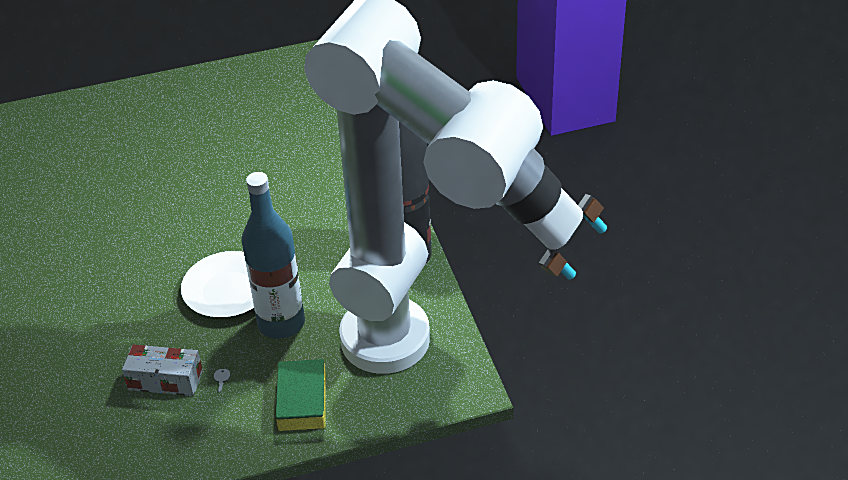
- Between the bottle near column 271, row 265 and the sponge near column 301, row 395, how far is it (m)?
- 0.20 m
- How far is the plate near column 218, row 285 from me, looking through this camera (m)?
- 2.06 m
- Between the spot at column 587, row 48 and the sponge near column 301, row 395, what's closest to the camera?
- the sponge near column 301, row 395
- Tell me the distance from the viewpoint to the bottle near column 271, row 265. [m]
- 1.87 m
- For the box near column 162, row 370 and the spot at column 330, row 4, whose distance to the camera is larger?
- the spot at column 330, row 4
